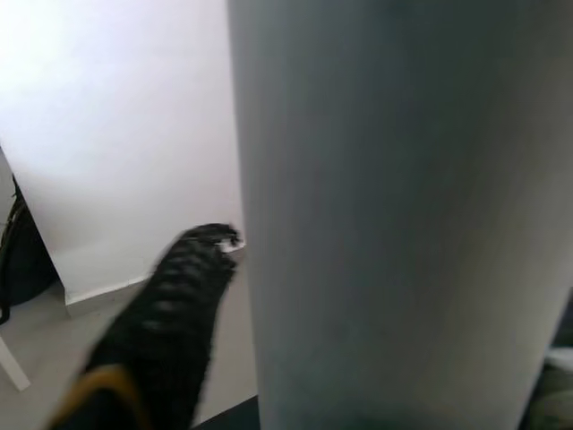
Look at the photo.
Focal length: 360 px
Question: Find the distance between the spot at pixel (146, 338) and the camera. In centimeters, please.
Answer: 6.6

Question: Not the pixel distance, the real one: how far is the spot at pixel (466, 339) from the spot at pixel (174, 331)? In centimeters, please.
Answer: 5.2

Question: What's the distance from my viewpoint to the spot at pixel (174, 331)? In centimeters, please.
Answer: 6.9

